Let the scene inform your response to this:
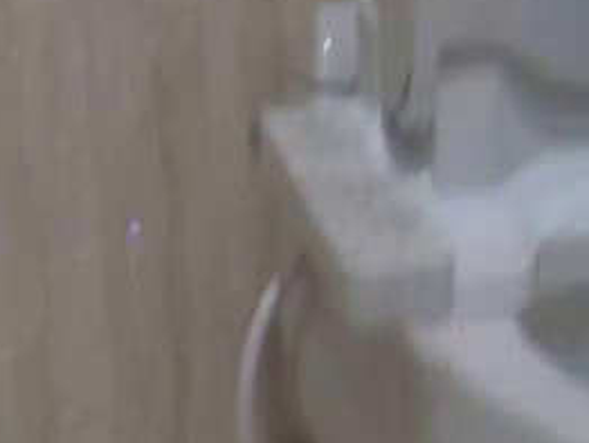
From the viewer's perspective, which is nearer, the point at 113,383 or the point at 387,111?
the point at 387,111

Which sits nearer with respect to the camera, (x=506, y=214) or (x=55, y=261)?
(x=506, y=214)

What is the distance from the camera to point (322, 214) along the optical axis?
0.447 meters

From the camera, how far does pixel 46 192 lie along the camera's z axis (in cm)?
79.0

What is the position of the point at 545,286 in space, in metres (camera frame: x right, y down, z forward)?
(0.188, 0.037, 0.547)

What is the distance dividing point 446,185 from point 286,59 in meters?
0.319

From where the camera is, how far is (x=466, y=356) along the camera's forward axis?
472 millimetres

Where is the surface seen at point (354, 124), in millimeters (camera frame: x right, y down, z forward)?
(48, -59, 605)

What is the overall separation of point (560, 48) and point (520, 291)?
0.477 feet

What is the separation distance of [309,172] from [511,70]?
0.173 meters

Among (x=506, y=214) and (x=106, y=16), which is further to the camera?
(x=106, y=16)

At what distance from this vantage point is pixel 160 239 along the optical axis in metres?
0.816

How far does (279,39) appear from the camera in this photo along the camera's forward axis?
83.5 centimetres

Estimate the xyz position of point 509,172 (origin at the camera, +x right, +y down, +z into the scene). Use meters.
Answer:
(0.170, -0.029, 0.581)

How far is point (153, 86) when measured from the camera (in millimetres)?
806

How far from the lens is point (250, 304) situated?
848mm

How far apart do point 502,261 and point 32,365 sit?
1.697 feet

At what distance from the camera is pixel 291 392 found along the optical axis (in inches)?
30.90

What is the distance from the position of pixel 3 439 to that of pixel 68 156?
0.242 m

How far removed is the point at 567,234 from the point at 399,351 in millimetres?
155

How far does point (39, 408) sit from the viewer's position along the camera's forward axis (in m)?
0.797
